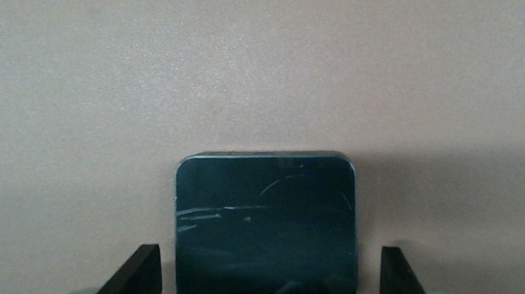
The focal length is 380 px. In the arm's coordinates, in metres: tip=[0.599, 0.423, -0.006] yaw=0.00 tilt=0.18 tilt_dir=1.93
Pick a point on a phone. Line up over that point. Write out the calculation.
Phone: pixel (267, 229)
Where the gripper would land: (274, 255)
Error right in the image ≈ 0.000 m
Error up in the image ≈ 0.015 m
Image right, in the arm's axes = (cos(yaw), sin(yaw)) = (cos(0.00), sin(0.00)) = (1.000, 0.000)
Image up, in the arm's axes = (-sin(yaw), cos(yaw)) = (0.000, 1.000)
Move = error right × image right + error up × image up = 0.000 × (1.000, 0.000) + 0.015 × (0.000, 1.000) = (0.000, 0.015) m
Target = tip + move = (0.599, 0.423) + (0.000, 0.015) = (0.599, 0.438) m
Length of the move = √(0.000² + 0.015²) = 0.015 m
Lined up before the move (within 0.02 m)? 0.015 < 0.02, so yes
